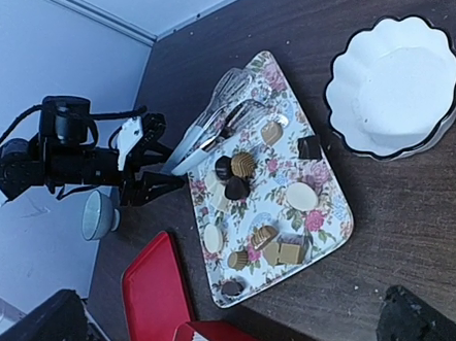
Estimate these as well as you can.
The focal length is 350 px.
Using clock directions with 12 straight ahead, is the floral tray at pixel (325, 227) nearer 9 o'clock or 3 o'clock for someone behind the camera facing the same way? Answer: 3 o'clock
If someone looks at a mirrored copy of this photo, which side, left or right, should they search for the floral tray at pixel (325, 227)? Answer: Left
